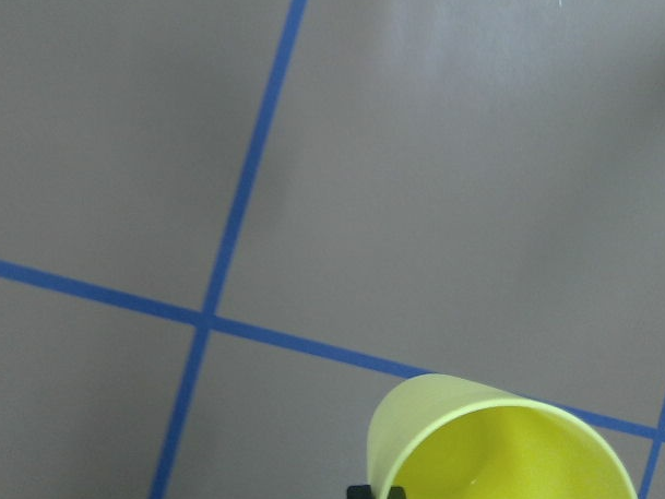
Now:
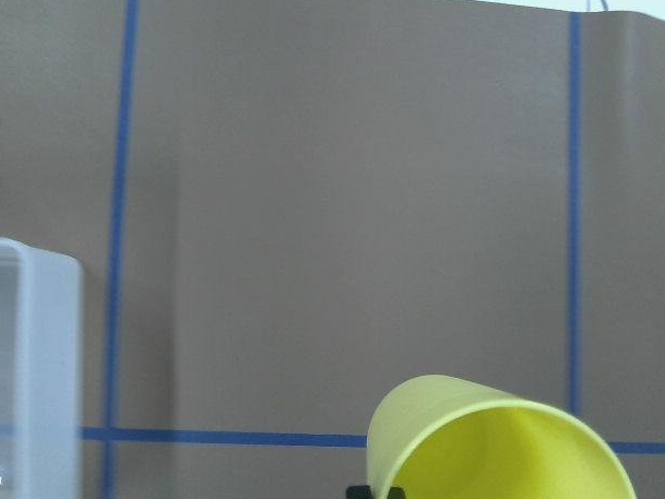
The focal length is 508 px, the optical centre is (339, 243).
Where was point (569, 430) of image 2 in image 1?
moved
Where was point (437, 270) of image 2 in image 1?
out of view
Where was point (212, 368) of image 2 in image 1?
out of view
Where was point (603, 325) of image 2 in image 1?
[299, 150]
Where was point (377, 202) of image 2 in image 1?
out of view
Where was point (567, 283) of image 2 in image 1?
[264, 77]
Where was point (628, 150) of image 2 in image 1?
out of view
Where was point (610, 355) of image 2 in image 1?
[299, 192]
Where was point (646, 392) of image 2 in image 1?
[334, 254]
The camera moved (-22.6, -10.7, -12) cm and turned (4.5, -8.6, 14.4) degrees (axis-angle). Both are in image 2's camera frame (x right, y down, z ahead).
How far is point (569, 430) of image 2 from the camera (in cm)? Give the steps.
Same point in image 1: it moved, so can't triangulate
Depth ~ 19.9 cm
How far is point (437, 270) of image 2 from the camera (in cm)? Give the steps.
Same point in image 1: out of view, so can't triangulate
Depth ~ 44.8 cm
